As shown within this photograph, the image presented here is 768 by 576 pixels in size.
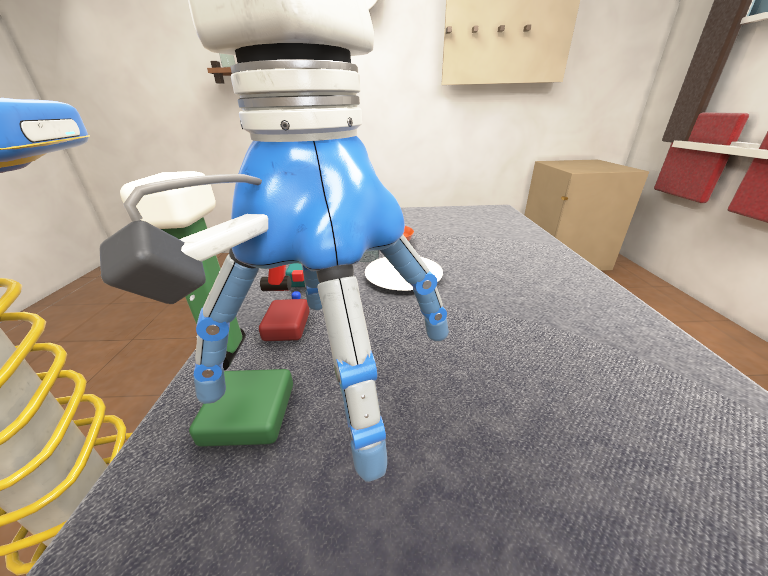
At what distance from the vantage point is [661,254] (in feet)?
8.09

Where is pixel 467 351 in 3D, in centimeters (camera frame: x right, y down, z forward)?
(19.3, 14.7, 72.9)

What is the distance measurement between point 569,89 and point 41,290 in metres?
4.40

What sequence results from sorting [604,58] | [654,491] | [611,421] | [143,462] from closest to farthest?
[654,491]
[143,462]
[611,421]
[604,58]

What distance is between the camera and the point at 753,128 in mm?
1839

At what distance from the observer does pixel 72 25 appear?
2245 millimetres

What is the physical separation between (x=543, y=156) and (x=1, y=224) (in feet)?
13.54

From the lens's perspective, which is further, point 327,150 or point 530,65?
point 530,65

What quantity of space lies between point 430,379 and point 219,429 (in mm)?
393

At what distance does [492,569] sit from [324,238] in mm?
468

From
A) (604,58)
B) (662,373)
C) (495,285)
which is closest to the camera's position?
(662,373)

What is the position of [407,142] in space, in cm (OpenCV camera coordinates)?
(19.9, -123.1, 267.0)

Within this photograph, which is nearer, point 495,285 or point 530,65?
point 495,285

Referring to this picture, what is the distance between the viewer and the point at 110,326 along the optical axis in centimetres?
208.5

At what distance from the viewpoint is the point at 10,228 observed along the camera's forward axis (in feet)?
7.31

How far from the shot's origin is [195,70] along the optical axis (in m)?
2.39

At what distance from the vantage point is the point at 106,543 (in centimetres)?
41.8

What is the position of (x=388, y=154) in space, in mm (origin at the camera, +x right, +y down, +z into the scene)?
(39, -1148, 2713)

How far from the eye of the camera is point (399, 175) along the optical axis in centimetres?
280.1

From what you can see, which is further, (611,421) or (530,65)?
(530,65)

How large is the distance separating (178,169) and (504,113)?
2799 millimetres

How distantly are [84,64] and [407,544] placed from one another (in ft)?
11.80

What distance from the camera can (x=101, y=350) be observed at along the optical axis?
1875 millimetres
